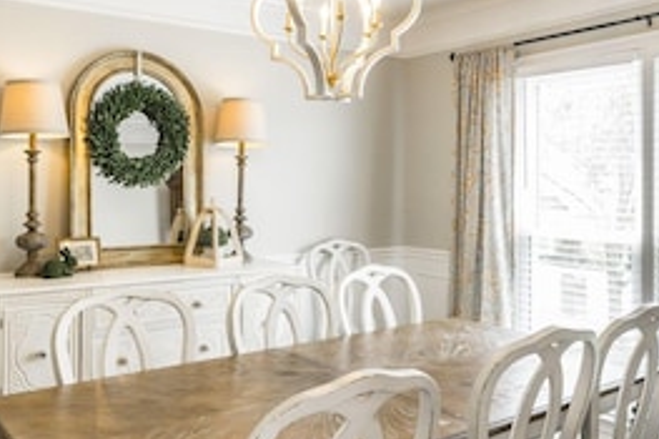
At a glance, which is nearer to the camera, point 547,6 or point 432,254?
point 547,6

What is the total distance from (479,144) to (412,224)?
89cm

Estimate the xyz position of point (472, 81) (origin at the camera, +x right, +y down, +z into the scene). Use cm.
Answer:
(88, -85, 420)

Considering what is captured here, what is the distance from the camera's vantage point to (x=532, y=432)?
2077 millimetres

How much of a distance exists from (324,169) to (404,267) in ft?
2.93

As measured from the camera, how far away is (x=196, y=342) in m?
3.52

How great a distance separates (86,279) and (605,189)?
2.64m

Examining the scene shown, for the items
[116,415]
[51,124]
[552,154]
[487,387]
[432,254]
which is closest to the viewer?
[487,387]

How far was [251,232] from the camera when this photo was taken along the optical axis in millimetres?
4259

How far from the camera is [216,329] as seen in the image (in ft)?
11.9

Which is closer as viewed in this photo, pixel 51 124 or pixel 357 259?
pixel 51 124

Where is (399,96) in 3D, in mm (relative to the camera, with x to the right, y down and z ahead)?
(508, -872, 4875)

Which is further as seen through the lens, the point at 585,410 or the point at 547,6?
the point at 547,6

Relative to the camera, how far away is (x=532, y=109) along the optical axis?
401cm

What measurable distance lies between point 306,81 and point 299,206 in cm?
230

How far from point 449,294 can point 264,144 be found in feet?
4.93

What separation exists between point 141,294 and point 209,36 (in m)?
2.01

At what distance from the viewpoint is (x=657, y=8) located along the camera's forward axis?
3.27 m

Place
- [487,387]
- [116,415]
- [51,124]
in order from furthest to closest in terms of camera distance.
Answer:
[51,124] → [116,415] → [487,387]

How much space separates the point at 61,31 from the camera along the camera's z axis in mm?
3629

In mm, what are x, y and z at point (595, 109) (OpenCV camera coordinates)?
(1429, -594, 3642)

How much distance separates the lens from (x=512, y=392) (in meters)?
2.21

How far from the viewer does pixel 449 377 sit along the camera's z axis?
237 centimetres
